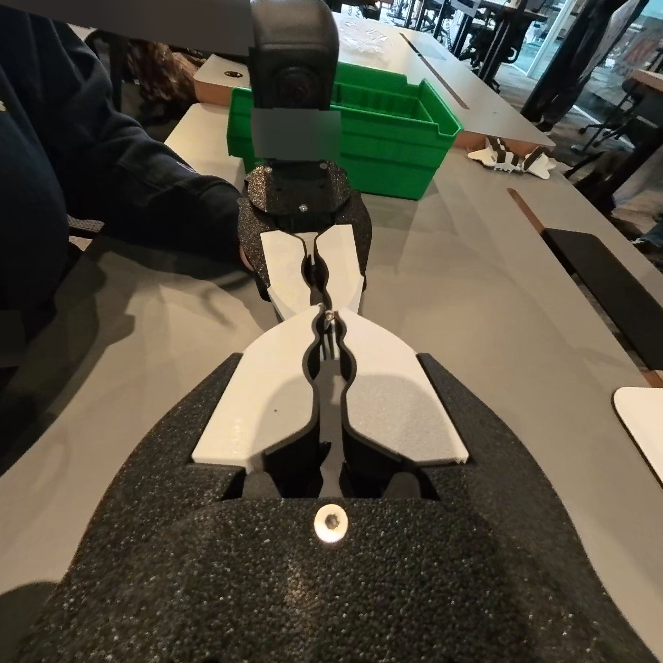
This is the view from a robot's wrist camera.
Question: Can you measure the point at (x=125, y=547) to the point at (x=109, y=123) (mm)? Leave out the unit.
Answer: 375

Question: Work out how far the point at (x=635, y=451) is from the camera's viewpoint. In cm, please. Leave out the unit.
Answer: 24.3

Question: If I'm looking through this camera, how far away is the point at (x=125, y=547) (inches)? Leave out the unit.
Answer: 1.9

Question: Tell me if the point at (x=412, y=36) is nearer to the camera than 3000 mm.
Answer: yes

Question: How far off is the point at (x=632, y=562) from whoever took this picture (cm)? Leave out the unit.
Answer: 19.3

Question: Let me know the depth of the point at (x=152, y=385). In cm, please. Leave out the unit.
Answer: 21.2

